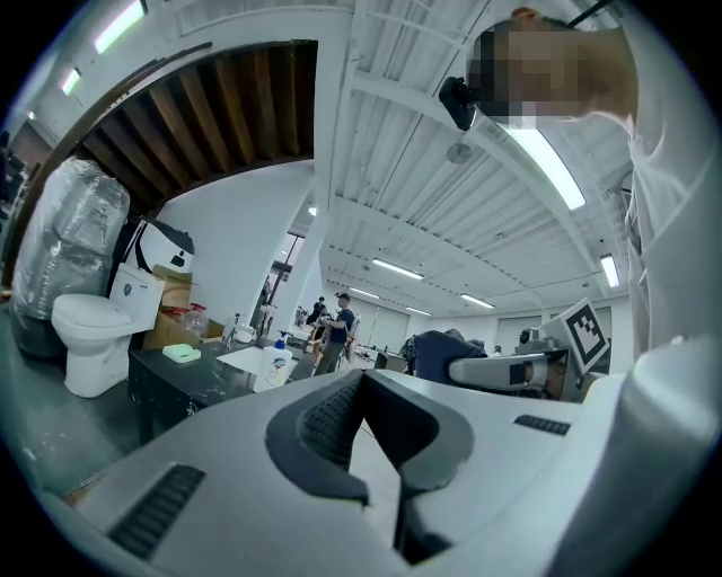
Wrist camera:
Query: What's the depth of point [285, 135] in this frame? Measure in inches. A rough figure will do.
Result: 52 in from the camera.
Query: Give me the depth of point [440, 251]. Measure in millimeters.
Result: 2554 mm from the camera.
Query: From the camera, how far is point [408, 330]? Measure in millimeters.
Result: Looks like 4980 mm.
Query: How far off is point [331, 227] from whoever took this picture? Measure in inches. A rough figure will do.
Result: 126 in, roughly.
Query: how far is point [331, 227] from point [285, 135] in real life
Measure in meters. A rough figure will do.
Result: They're about 1.93 m apart.
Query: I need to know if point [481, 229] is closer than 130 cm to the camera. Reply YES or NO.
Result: NO
